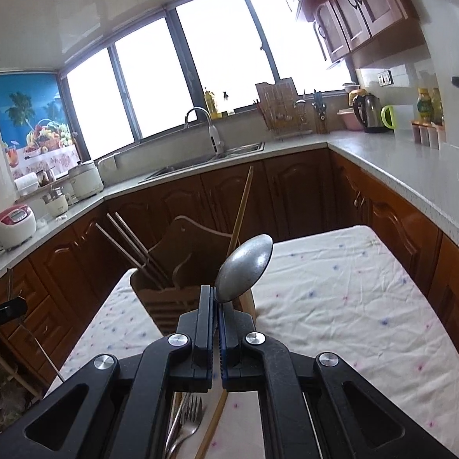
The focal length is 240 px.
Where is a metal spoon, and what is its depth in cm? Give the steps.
Position in the image: (246, 269)
Edges: (216, 297), (271, 238)
Span in the image = sqrt((271 - 216)^2 + (297 - 238)^2) = 81 px
True span ≈ 3.6 cm
Distance = focal length * true span / span in the image = 240 * 3.6 / 81 = 10.7 cm
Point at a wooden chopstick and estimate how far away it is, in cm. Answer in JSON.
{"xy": [211, 430], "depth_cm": 20.3}
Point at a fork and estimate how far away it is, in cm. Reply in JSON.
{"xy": [187, 422], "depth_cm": 21.9}
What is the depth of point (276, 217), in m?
1.316
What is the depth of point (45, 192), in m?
1.482
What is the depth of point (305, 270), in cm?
42.2
